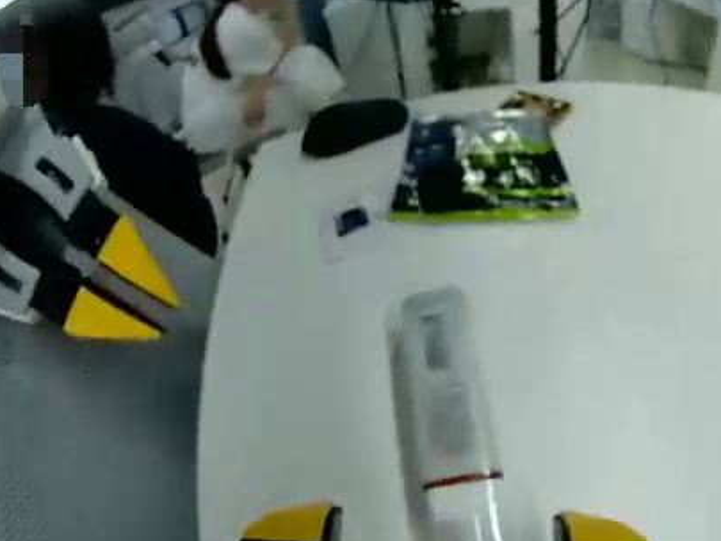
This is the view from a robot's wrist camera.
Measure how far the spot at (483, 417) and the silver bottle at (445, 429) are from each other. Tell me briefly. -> That's roughly 0.6 inches.
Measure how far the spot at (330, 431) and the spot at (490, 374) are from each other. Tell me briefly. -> That's roughly 3.0 inches.
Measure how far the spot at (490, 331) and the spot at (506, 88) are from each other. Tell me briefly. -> That's roughly 12.4 inches.
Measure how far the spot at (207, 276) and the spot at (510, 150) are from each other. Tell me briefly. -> That's roughly 9.5 inches.
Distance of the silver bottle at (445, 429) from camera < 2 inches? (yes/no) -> no
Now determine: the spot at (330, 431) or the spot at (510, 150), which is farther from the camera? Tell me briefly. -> It would be the spot at (510, 150).
